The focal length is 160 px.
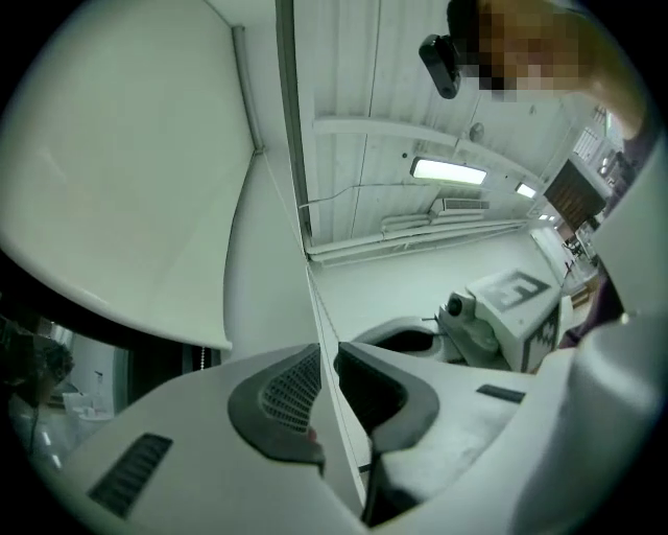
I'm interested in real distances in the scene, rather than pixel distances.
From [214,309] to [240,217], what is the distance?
0.354 metres

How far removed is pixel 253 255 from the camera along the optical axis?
1.423ft

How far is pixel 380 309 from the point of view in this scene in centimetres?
192.3

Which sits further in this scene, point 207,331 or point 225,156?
point 225,156

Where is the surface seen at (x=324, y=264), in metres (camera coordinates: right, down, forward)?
(-0.118, -0.038, 2.170)

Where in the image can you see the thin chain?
[326, 309]

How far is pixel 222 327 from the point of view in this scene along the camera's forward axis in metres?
0.323

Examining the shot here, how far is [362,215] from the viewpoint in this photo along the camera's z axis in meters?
2.034

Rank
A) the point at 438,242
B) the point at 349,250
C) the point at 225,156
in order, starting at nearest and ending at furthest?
the point at 225,156 → the point at 349,250 → the point at 438,242

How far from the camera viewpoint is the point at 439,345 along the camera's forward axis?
0.397 feet

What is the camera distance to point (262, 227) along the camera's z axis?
1.614ft

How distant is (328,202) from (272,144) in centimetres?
95.9

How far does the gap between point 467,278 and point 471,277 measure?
4.42 inches

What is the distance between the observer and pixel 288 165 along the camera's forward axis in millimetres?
726

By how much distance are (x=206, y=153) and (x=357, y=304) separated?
1.945 m

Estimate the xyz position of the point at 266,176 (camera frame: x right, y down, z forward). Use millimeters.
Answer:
(-319, -445, 670)

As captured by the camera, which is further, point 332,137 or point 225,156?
point 332,137

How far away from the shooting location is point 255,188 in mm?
615
